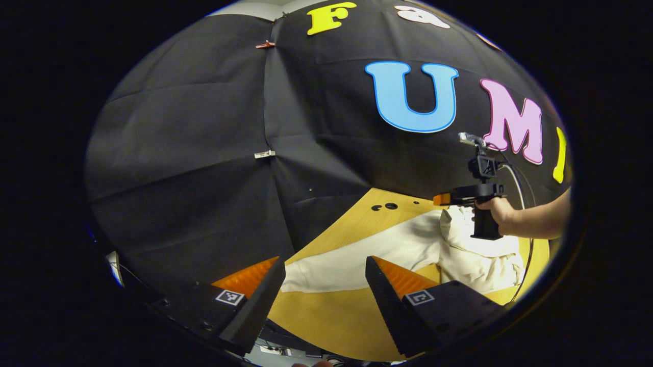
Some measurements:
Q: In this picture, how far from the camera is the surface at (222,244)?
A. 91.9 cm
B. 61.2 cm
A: B
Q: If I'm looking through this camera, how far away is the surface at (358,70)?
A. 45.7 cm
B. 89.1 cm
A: A
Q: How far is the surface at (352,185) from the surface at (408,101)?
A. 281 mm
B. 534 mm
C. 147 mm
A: B
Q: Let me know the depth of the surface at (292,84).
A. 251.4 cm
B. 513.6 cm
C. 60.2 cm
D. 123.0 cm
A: C
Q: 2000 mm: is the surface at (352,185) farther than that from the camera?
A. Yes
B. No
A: B
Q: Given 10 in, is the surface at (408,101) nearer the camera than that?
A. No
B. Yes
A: A
